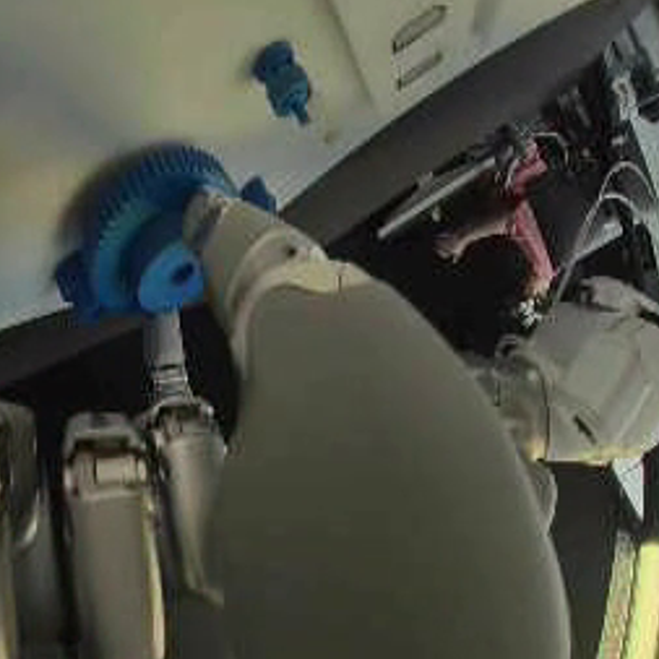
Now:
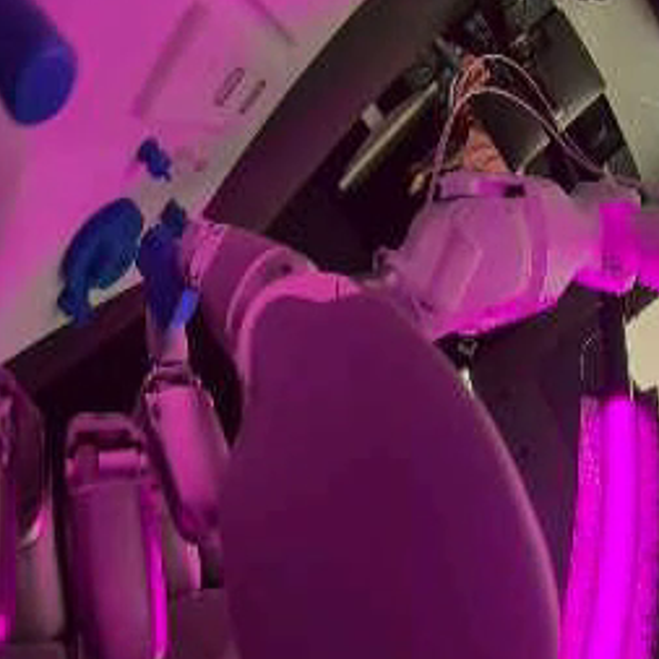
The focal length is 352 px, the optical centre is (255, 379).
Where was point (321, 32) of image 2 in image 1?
[501, 36]
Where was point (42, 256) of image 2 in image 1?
[39, 183]
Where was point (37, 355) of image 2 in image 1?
[14, 345]
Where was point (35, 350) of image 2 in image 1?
[10, 337]
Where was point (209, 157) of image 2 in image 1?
[322, 138]
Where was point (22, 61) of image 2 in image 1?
moved
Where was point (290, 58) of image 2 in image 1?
[463, 49]
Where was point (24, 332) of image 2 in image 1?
out of view
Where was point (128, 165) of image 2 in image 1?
[237, 73]
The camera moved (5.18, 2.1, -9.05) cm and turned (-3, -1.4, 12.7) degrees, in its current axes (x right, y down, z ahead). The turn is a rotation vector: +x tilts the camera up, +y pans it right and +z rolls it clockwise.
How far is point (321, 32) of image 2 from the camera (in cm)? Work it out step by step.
In image 1: (501, 36)
Lens distortion: too large to triangulate
Estimated depth ≈ 20.8 cm
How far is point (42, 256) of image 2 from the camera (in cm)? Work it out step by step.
In image 1: (39, 183)
Lens distortion: too large to triangulate
Estimated depth ≈ 17.3 cm
